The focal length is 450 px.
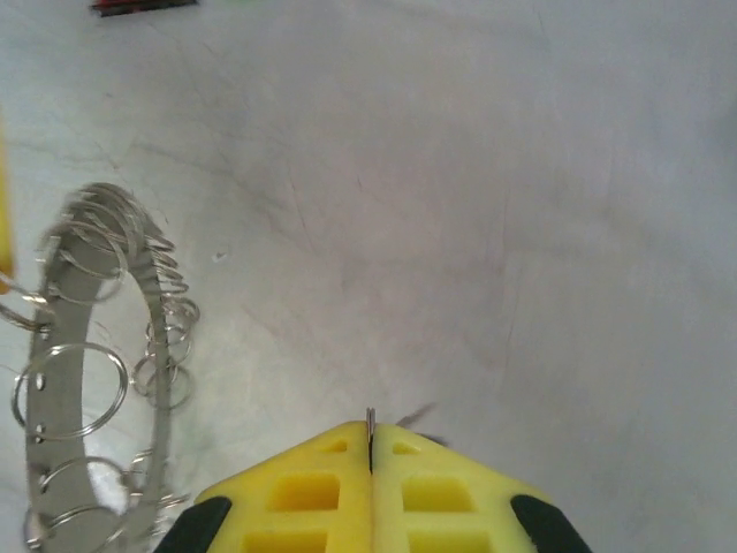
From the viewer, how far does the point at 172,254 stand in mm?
253

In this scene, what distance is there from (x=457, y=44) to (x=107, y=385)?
1.005ft

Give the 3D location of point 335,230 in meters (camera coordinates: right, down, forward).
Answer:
(-0.016, -0.027, 0.263)

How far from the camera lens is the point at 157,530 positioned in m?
0.211

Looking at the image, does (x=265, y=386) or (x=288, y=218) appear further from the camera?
(x=288, y=218)

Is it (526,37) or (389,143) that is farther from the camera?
(526,37)

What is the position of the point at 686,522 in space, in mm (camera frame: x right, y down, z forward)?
(159, 120, 221)

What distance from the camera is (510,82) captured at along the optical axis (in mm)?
307

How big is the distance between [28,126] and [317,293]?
0.685ft

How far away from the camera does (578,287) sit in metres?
0.260

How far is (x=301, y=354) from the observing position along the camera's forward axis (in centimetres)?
23.8

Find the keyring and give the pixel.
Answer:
(98, 380)

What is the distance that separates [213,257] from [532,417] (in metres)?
0.192

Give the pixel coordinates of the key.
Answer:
(371,417)

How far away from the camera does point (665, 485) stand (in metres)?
0.226

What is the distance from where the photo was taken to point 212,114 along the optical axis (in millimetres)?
285

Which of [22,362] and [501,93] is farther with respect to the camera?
[501,93]

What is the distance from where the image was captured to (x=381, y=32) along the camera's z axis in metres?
0.316

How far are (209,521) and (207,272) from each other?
0.675 ft
